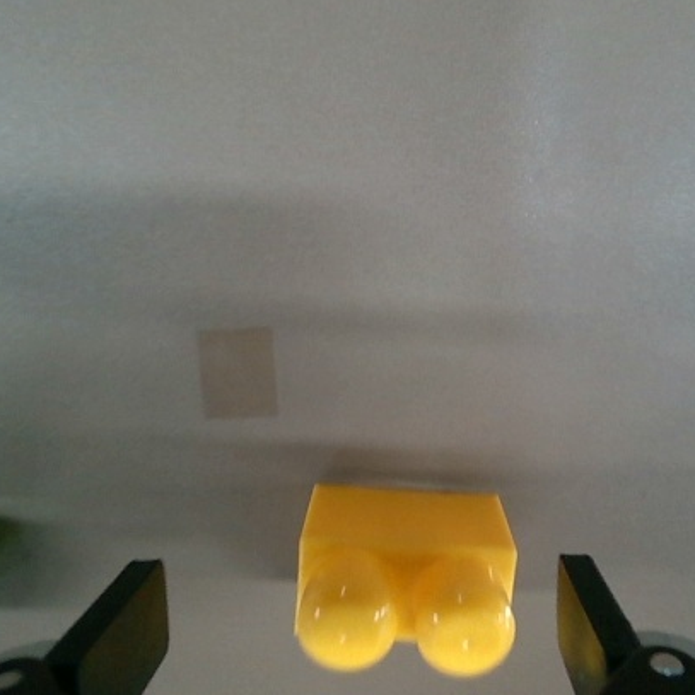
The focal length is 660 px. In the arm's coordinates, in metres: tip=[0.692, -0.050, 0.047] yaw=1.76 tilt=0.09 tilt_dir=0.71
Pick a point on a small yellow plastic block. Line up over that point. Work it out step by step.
Small yellow plastic block: pixel (398, 564)
Where the gripper would land: (367, 475)
Gap right in the picture ≈ 0.009 m
Gap up in the picture ≈ -0.013 m
Picture right, in the arm's axes = (cos(yaw), sin(yaw)) = (cos(1.76), sin(1.76)) = (-0.188, 0.982)
Picture up, in the arm's axes = (-sin(yaw), cos(yaw)) = (-0.982, -0.188)
Move = gap right · picture right + gap up · picture up = 0.009 · (-0.188, 0.982) + (-0.013) · (-0.982, -0.188) = (0.011, 0.011) m
New position = tip + move = (0.692, -0.050) + (0.011, 0.011) = (0.703, -0.039) m
Distance to move = √(0.011² + 0.011²) = 0.016 m
Lined up before the move (within 0.02 m)? 0.016 < 0.02, so yes
